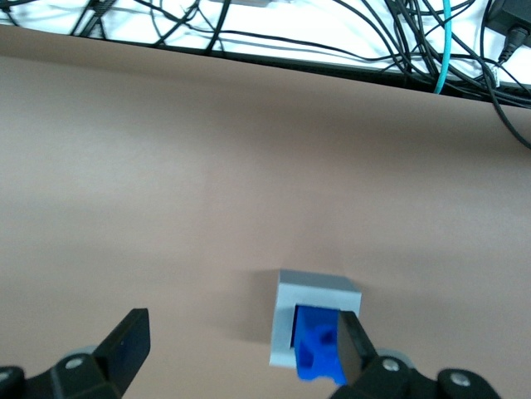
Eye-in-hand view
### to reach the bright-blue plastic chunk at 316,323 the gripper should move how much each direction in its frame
The move is 0.054 m right, 0.083 m down and 0.140 m forward.

